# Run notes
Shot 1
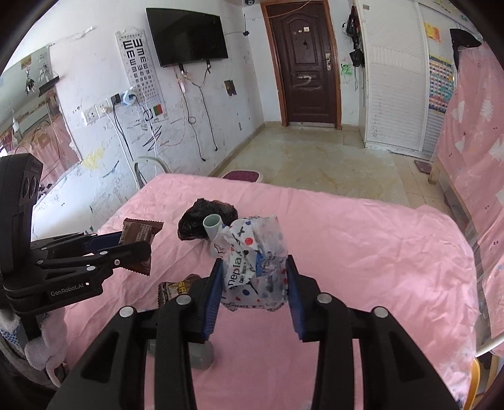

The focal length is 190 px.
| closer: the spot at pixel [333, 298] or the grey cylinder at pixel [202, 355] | the spot at pixel [333, 298] |
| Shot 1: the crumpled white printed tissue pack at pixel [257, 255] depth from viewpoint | 103 mm |
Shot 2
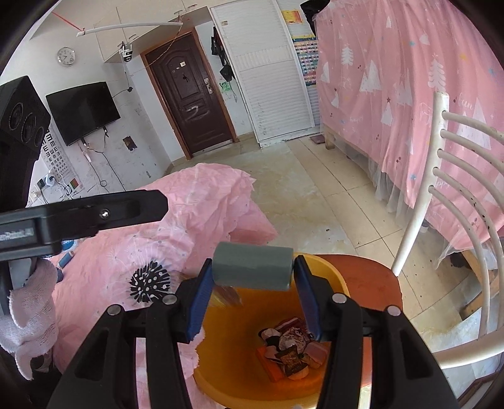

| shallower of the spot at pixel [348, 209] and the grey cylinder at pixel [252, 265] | the grey cylinder at pixel [252, 265] |
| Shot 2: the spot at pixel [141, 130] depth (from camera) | 2224 mm |
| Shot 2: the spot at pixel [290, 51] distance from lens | 1649 mm |
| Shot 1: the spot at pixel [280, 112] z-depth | 2631 mm |
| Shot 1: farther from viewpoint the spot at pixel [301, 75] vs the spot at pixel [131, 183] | the spot at pixel [301, 75] |
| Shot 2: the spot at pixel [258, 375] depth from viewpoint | 308 mm |
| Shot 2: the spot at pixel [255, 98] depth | 2034 mm |
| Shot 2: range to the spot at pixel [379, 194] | 1090 mm |
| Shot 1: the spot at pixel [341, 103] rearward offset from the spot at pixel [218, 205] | 1959 mm |
